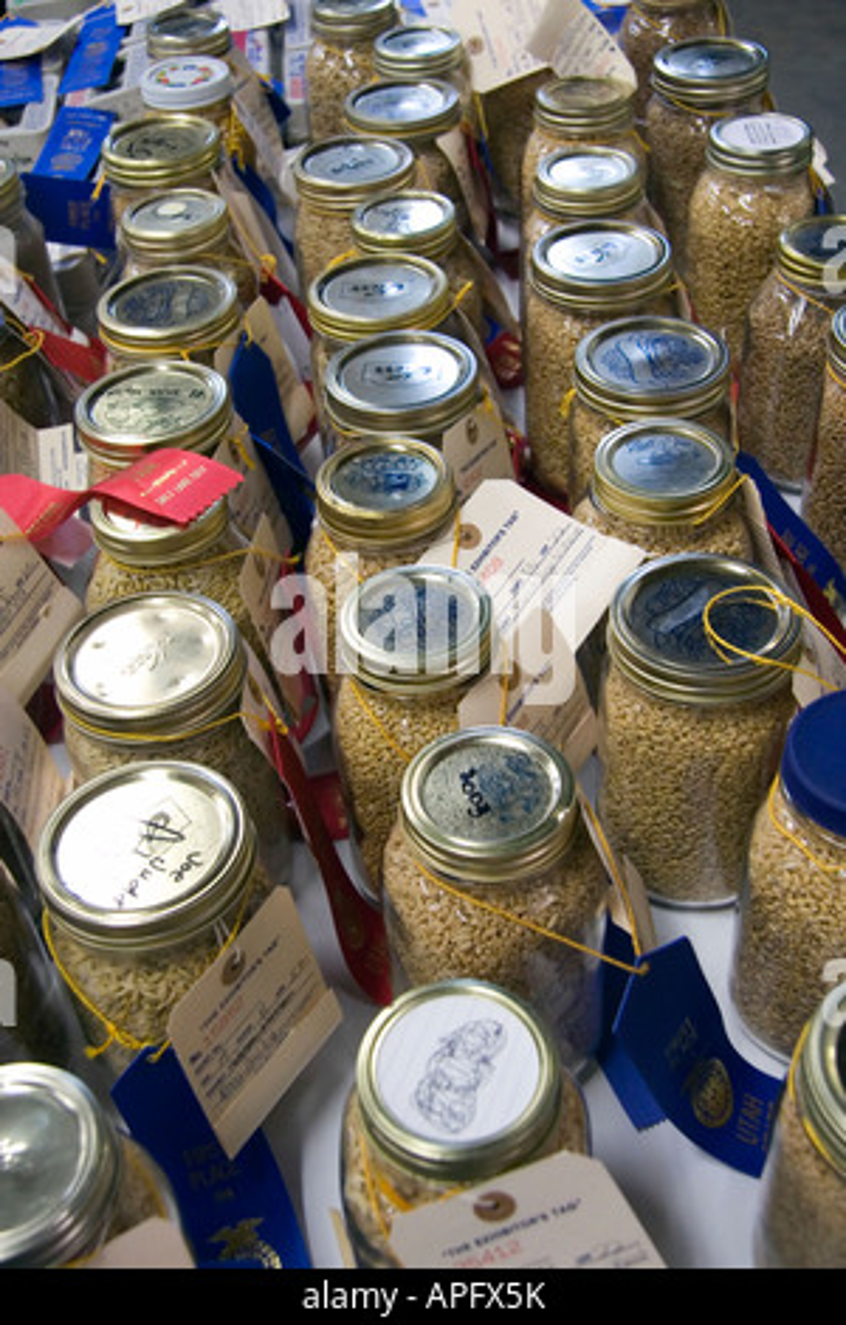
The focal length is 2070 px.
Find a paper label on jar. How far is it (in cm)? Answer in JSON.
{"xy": [528, 1224], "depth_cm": 73.4}
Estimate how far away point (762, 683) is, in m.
0.90
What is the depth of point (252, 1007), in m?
0.86
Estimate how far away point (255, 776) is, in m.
0.96
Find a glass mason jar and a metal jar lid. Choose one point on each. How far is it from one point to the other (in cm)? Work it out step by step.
Glass mason jar: at (692, 723), depth ≈ 90.8 cm
Metal jar lid: at (145, 855), depth ≈ 85.5 cm
Gap in the image plane ≈ 23.8 cm
Depth gap = 90.8 - 85.5 = 5.3 cm
Total distance = √(gap in the image plane² + depth gap²) = √(23.8² + 5.3²) = 24.4 cm
